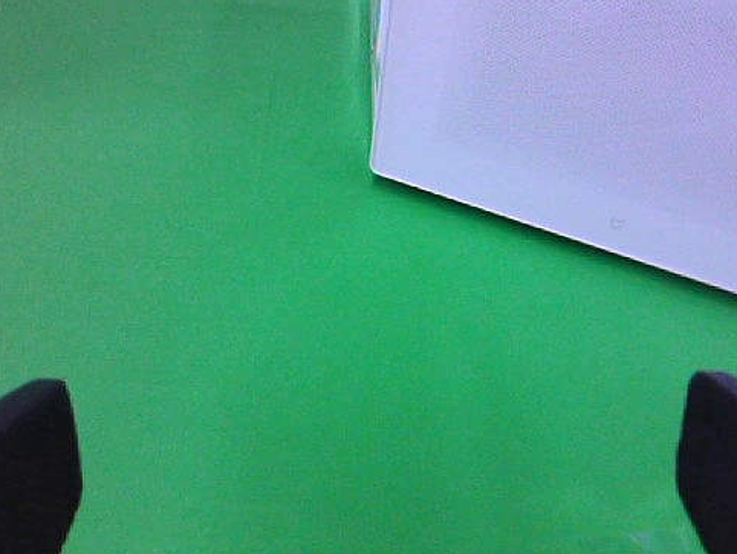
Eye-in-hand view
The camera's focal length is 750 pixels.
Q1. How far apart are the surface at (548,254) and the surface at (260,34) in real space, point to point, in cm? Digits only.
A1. 33

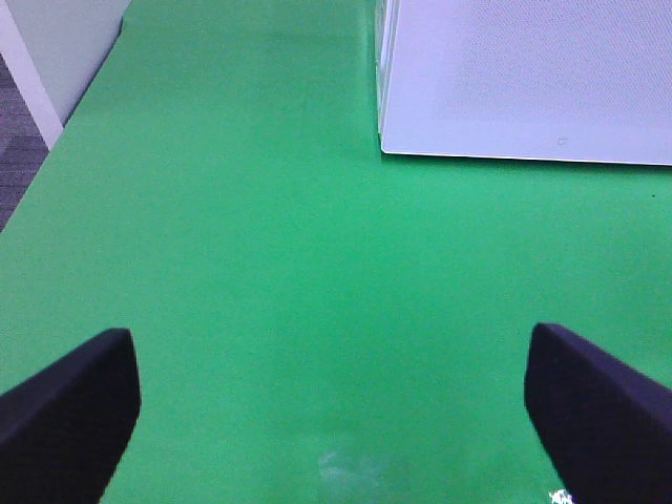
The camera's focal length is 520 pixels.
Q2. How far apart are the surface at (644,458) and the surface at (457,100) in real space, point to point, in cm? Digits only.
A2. 44

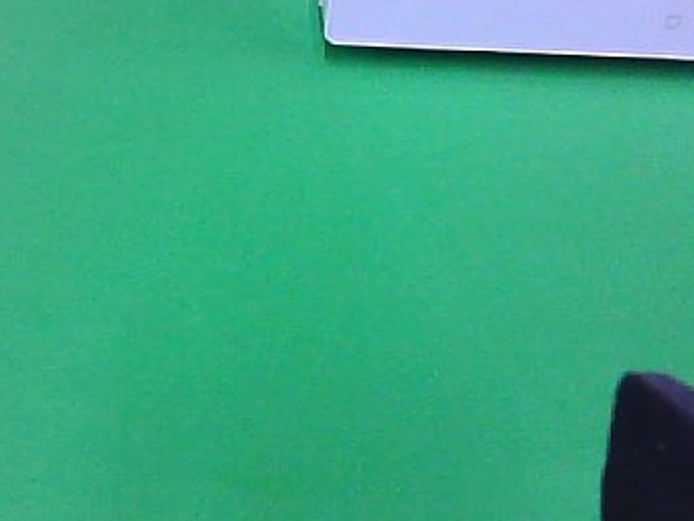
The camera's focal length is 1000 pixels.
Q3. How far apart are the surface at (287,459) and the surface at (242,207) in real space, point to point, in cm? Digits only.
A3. 13

